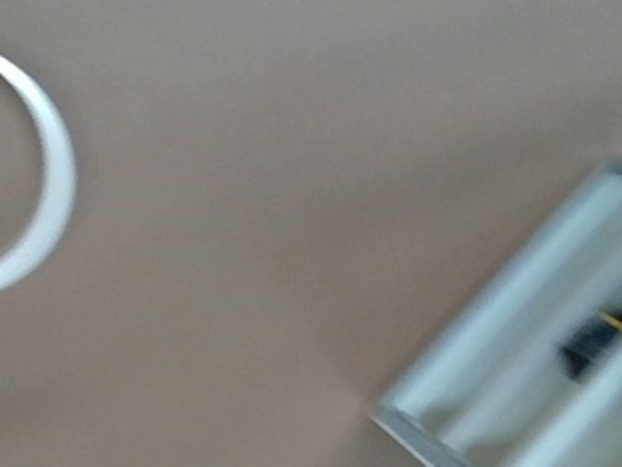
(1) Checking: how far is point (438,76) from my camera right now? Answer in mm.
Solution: Roughly 577 mm.
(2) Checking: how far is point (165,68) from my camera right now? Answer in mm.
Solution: Roughly 501 mm.
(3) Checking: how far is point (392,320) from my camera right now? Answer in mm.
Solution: Roughly 605 mm.
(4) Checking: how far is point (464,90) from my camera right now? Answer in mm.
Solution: Roughly 587 mm.
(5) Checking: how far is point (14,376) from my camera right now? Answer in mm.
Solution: Roughly 500 mm.
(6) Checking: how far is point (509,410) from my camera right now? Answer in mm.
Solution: Roughly 545 mm.
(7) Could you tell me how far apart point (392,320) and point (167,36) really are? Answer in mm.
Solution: ~269 mm
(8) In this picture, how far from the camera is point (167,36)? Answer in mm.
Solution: Roughly 498 mm.
